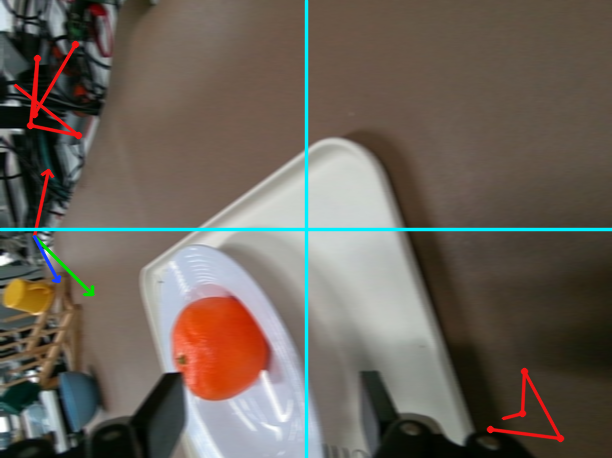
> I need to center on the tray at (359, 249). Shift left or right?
right
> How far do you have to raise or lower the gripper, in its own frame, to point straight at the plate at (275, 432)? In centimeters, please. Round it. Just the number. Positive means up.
-10
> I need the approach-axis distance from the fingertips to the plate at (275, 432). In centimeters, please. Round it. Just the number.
13
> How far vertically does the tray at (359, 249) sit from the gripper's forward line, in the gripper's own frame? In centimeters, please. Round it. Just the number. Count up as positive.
+5
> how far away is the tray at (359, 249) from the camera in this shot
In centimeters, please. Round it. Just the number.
22
